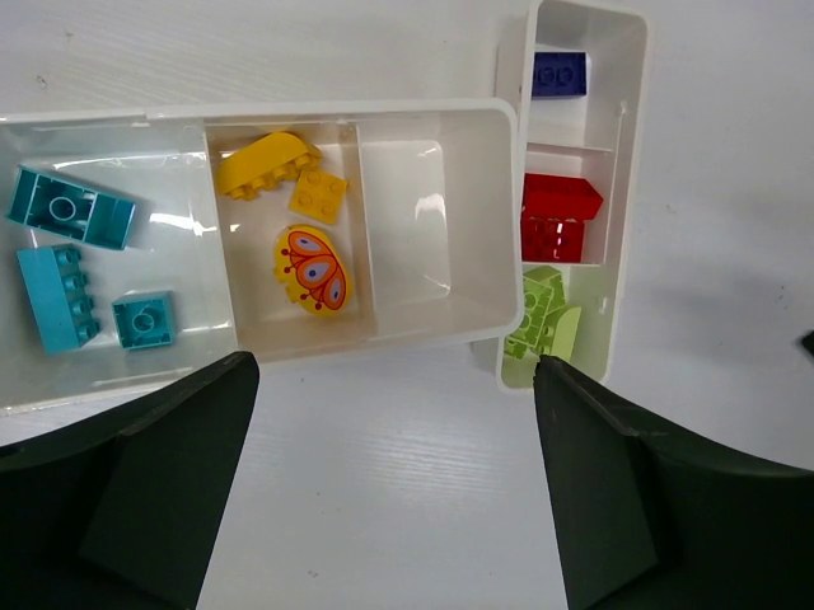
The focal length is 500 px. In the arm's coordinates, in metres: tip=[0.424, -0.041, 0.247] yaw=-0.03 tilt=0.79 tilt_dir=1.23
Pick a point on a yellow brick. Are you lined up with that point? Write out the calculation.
Yellow brick: at (318, 196)
Where the gripper would land if lowered straight down: (312, 293)
Offset right in the image ≈ 0.006 m
Offset up in the image ≈ 0.064 m
Image right, in the arm's axes = (cos(yaw), sin(yaw)) = (cos(-0.03), sin(-0.03)) = (1.000, -0.030)
Image up, in the arm's axes = (-sin(yaw), cos(yaw)) = (0.030, 1.000)
Move = offset right · image right + offset up · image up = 0.006 · (1.000, -0.030) + 0.064 · (0.030, 1.000) = (0.008, 0.064) m
New position = tip + move = (0.424, -0.041) + (0.008, 0.064) = (0.432, 0.023) m
Distance to move = √(0.008² + 0.064²) = 0.064 m
Lined up (within 0.02 m)? 0.064 ≥ 0.02, so no
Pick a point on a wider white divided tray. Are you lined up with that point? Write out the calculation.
Wider white divided tray: at (425, 234)
Where the gripper would land if lowered straight down: (312, 293)
Offset right in the image ≈ 0.090 m
Offset up in the image ≈ 0.040 m
Image right, in the arm's axes = (cos(yaw), sin(yaw)) = (cos(-0.03), sin(-0.03)) = (1.000, -0.030)
Image up, in the arm's axes = (-sin(yaw), cos(yaw)) = (0.030, 1.000)
Move = offset right · image right + offset up · image up = 0.090 · (1.000, -0.030) + 0.040 · (0.030, 1.000) = (0.091, 0.037) m
New position = tip + move = (0.424, -0.041) + (0.091, 0.037) = (0.515, -0.004) m
Distance to move = √(0.091² + 0.037²) = 0.098 m
Lined up (within 0.02 m)? 0.098 ≥ 0.02, so no
